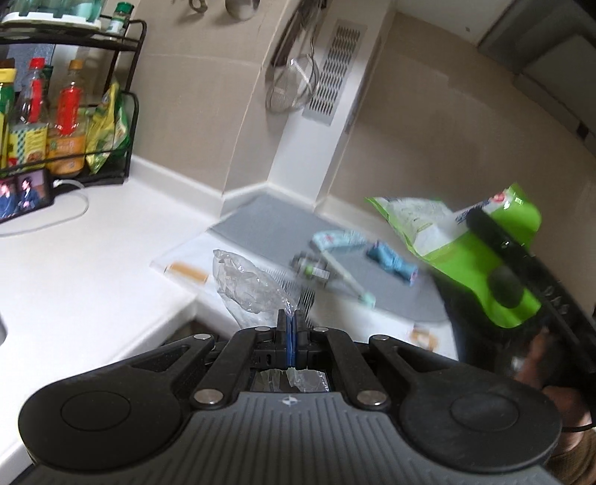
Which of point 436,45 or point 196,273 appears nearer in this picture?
point 196,273

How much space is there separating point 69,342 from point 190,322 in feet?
0.632

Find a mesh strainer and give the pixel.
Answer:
(291, 90)

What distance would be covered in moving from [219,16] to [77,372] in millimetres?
659

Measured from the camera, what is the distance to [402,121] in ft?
2.369

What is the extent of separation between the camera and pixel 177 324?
1.099ft

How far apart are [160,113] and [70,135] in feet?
0.722

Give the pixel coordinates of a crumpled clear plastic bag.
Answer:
(248, 287)

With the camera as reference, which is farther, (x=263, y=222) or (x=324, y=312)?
(x=263, y=222)

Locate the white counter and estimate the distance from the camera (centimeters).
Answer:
(75, 269), 30.2 centimeters

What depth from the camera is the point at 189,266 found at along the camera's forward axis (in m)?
0.381

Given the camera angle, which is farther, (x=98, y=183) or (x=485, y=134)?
(x=485, y=134)

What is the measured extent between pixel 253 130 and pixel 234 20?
0.843 ft

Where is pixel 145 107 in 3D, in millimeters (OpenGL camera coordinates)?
(-363, 345, -546)

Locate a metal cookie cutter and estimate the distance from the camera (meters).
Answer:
(309,265), 0.524 meters

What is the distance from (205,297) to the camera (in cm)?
35.8

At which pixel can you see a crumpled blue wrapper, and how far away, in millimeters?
[391,261], 631 millimeters

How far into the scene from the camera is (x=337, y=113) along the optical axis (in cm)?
64.4

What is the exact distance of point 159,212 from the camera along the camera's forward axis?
1.716 ft

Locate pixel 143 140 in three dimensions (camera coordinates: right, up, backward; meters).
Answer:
(-0.370, 0.268, -0.579)

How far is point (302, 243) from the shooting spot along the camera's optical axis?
595 mm

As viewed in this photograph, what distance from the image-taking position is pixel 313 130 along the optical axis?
676mm

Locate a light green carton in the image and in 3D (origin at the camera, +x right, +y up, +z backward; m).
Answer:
(335, 239), at (0.090, 0.022, -0.613)
